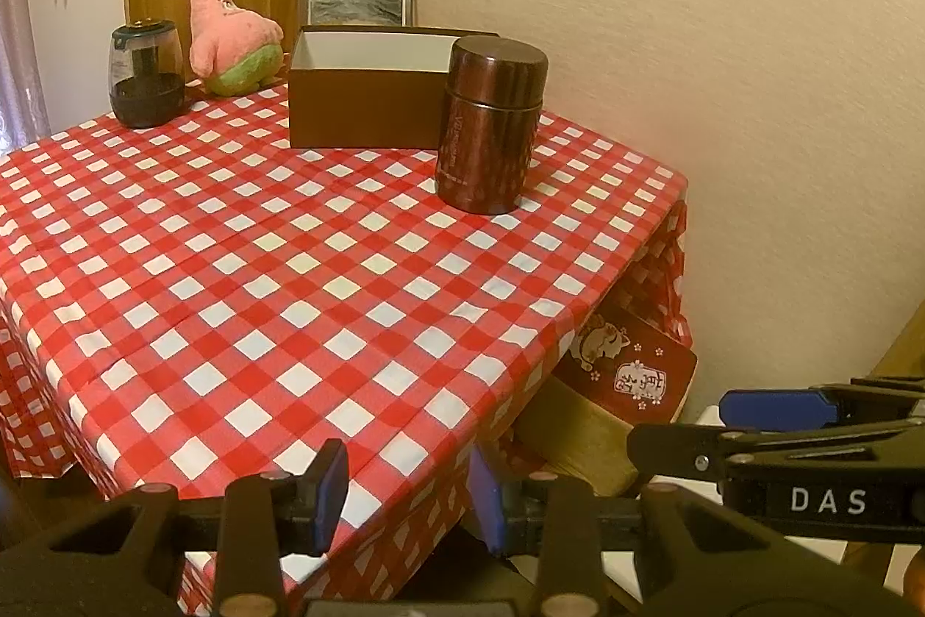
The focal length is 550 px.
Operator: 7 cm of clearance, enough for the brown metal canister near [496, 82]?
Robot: No
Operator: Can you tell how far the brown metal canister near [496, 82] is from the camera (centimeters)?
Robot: Roughly 54.7 cm
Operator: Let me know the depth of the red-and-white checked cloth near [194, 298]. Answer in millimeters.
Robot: Roughly 498 mm
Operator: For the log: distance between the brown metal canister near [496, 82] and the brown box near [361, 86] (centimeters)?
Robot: Roughly 21.0 cm
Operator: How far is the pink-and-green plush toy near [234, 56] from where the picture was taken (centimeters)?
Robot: Roughly 79.4 cm
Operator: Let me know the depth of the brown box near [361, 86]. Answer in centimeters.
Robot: Roughly 67.7 cm
